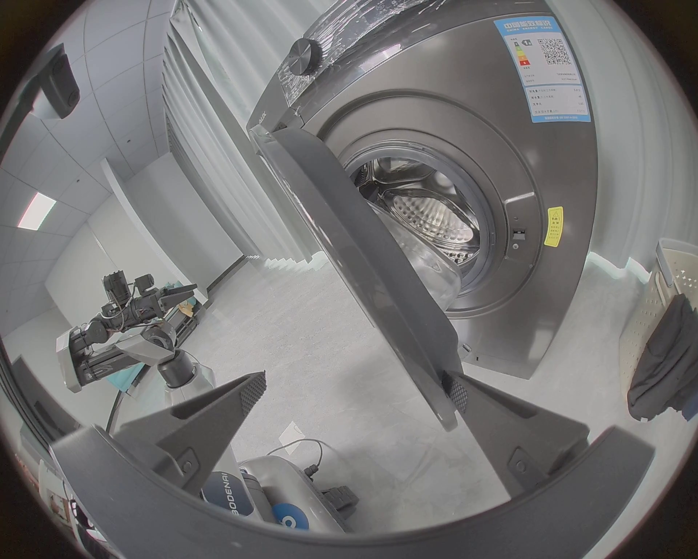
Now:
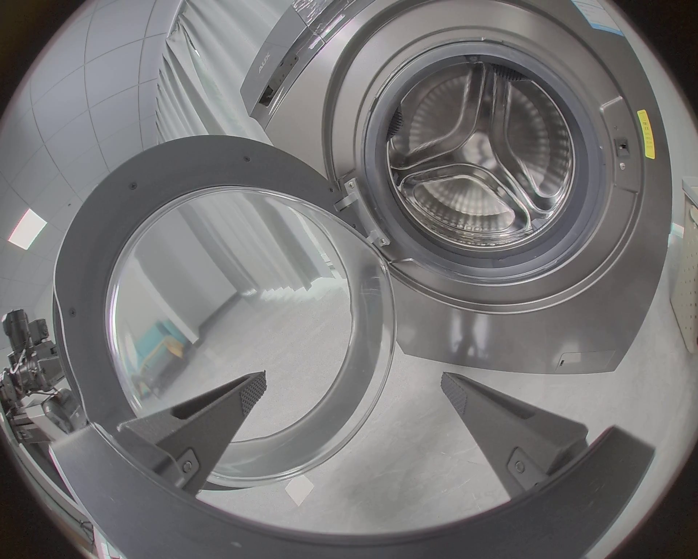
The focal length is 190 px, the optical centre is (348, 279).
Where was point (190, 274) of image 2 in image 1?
[198, 240]
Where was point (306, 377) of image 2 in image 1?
[300, 337]
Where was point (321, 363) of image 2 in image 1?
[313, 327]
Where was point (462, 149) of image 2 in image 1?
[432, 175]
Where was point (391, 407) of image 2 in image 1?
[357, 364]
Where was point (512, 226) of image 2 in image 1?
[469, 242]
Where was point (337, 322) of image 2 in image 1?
[329, 294]
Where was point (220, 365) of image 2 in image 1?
[229, 325]
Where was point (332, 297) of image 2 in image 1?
[328, 271]
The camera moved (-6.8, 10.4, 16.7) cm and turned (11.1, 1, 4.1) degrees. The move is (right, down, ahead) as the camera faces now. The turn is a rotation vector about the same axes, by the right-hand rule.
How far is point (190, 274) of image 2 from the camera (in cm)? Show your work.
In image 1: (198, 240)
Lens distortion: too large to triangulate
Depth by eye ≈ 241.4 cm
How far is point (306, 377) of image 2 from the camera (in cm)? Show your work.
In image 1: (300, 337)
Lens distortion: too large to triangulate
Depth by eye ≈ 74.4 cm
